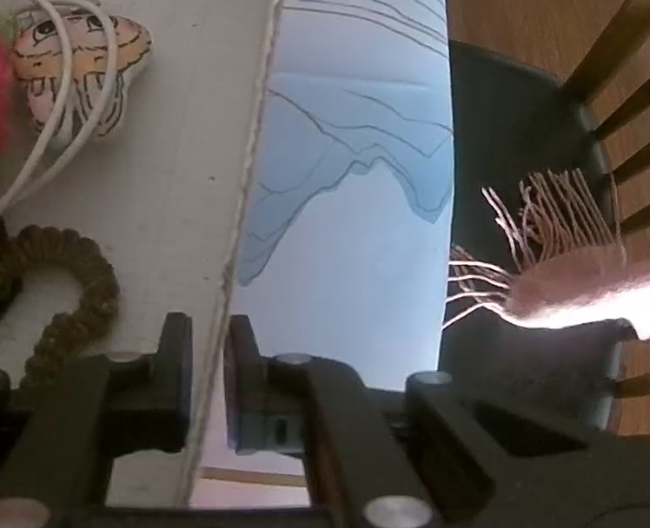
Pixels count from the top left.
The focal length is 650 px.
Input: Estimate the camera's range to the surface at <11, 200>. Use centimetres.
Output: It's about 17.3 cm away.
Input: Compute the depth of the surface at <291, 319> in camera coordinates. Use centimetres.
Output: Roughly 21.8 cm.
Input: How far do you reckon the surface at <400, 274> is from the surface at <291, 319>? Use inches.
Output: approx 1.6 in
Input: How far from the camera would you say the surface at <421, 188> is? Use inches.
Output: 9.4 in from the camera.
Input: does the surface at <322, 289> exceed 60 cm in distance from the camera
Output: Nope.
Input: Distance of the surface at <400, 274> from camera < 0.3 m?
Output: Yep.
